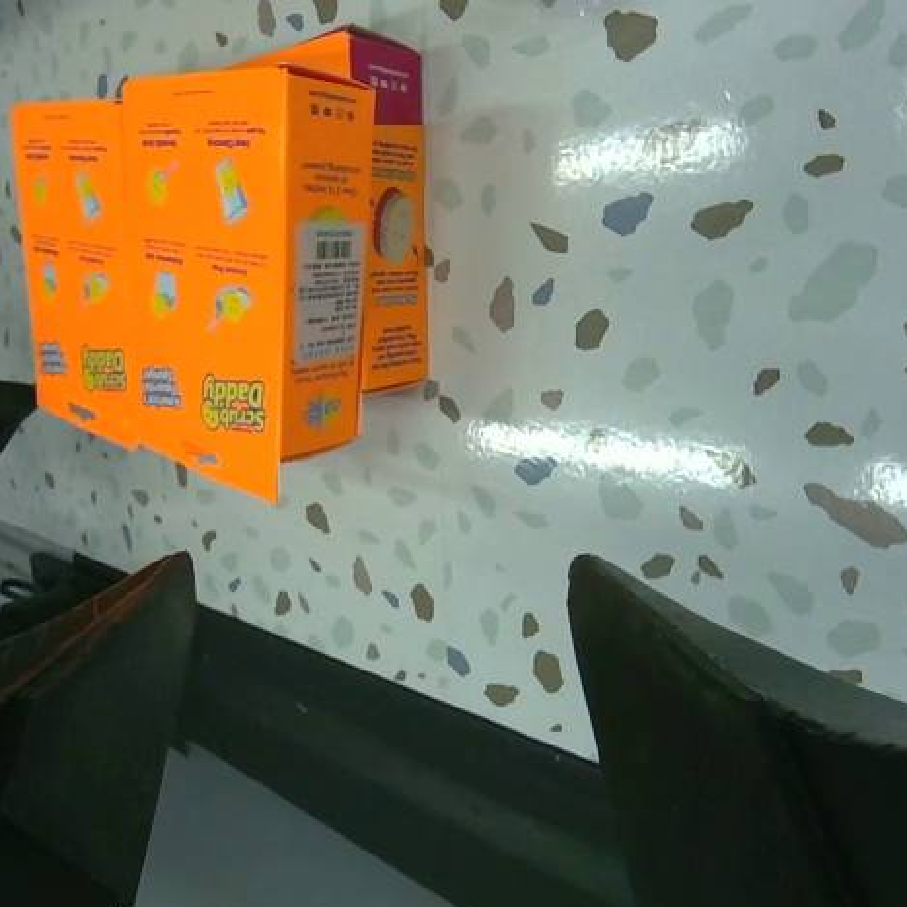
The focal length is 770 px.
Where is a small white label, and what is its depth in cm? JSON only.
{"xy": [326, 302], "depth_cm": 27.6}
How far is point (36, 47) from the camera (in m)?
0.505
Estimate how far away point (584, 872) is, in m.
0.331
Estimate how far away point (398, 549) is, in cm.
37.4
